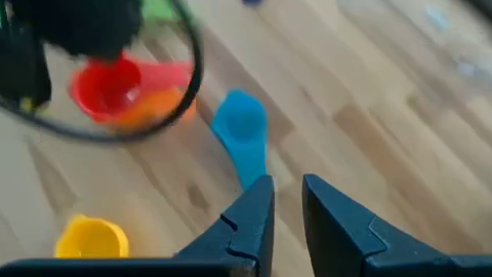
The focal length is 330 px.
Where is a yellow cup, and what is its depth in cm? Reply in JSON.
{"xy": [92, 239], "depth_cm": 38.5}
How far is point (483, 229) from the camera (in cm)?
40.0
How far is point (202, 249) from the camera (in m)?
0.060
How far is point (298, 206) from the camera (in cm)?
40.9
